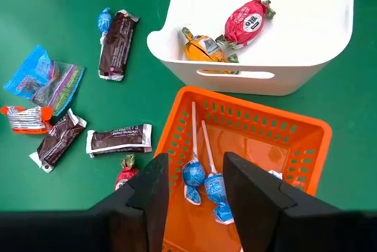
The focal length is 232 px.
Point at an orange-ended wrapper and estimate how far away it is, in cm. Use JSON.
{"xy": [25, 118], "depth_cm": 27.7}
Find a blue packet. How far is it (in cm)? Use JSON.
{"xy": [30, 71], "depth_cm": 29.7}
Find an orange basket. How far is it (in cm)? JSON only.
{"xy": [306, 152], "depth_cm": 17.4}
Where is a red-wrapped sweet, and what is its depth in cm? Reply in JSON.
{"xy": [245, 22], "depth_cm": 22.2}
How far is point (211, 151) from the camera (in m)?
0.223
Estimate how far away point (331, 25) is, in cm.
14.6
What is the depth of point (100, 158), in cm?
26.2
